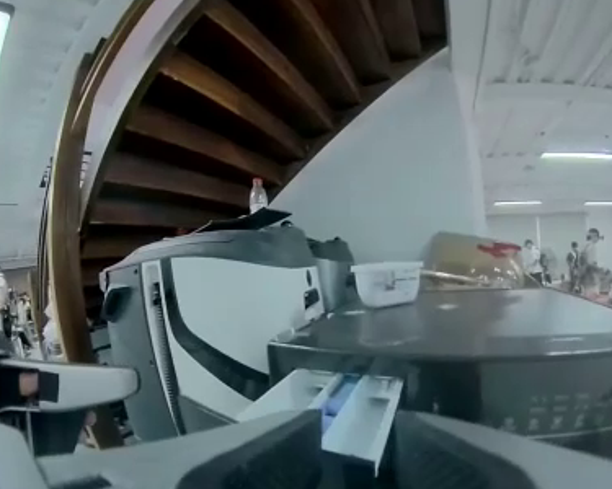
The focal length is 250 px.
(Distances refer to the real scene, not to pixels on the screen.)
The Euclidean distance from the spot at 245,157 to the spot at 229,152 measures 13 cm.
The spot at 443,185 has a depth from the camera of 154 cm.
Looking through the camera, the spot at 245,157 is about 160 cm away.
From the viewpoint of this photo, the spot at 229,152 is 149 cm away.
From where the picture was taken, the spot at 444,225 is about 152 cm away.
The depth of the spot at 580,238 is 308 cm.
